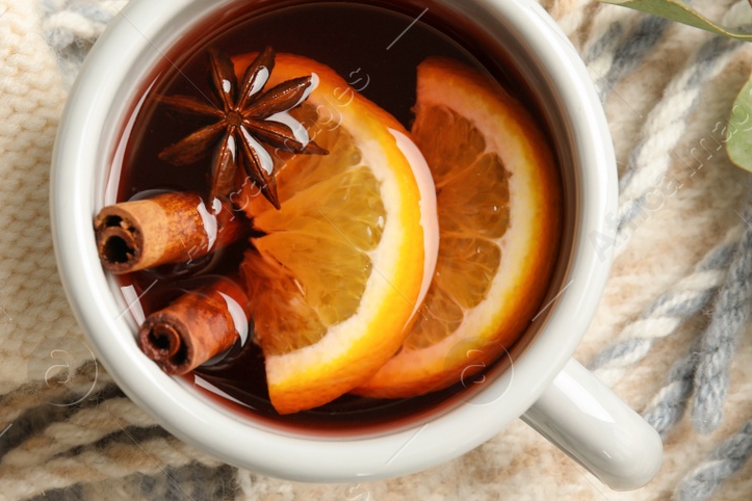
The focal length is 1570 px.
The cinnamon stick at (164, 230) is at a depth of 246 mm.
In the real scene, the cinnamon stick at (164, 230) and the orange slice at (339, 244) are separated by 29 mm, point to point.
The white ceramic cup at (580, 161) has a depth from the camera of 240 mm.
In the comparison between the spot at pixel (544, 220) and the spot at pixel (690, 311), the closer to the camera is the spot at pixel (544, 220).
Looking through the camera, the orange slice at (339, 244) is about 255 mm away.
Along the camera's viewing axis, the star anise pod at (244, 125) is 262 mm out.
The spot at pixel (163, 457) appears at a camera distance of 294 mm.
